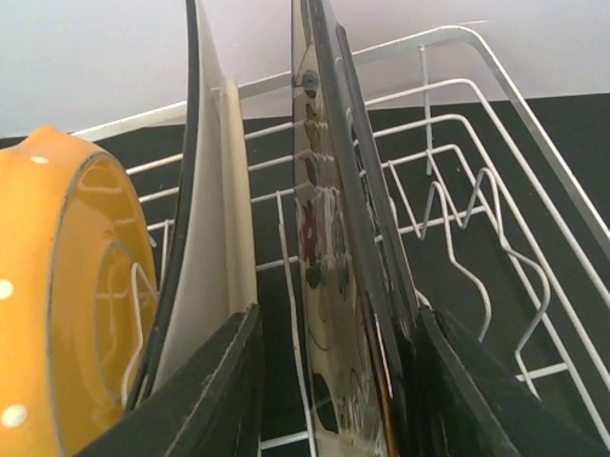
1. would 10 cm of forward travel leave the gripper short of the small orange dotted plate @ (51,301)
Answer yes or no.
no
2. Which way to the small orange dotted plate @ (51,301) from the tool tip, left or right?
left
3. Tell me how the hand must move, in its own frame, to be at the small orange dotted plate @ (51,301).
left 9.9 cm, down 4.0 cm and forward 5.4 cm
